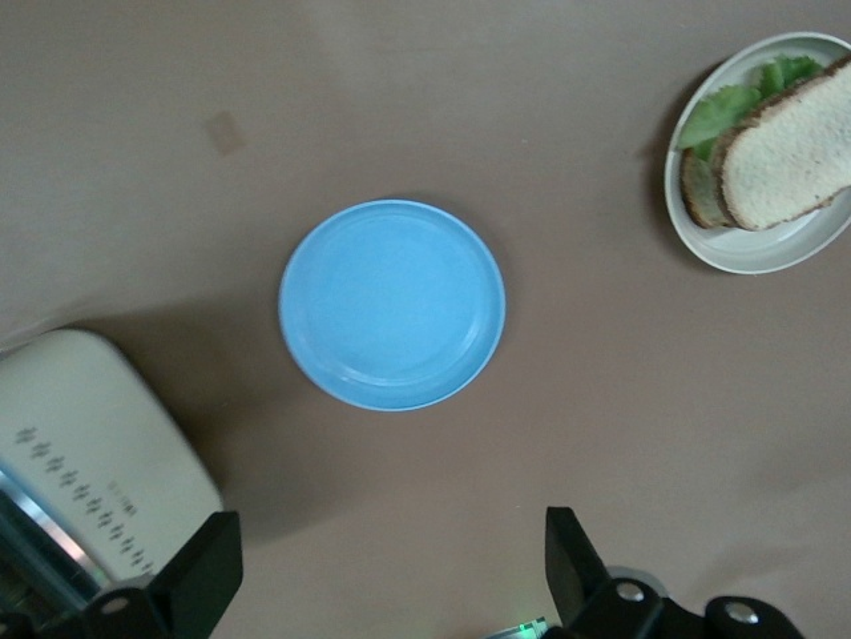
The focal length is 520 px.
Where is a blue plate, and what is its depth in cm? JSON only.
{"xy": [394, 304], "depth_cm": 47.4}
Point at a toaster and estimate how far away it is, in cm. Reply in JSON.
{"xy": [92, 451], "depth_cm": 37.8}
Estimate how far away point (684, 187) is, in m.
0.455
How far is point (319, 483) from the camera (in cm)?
54.4
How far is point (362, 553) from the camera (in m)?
0.582
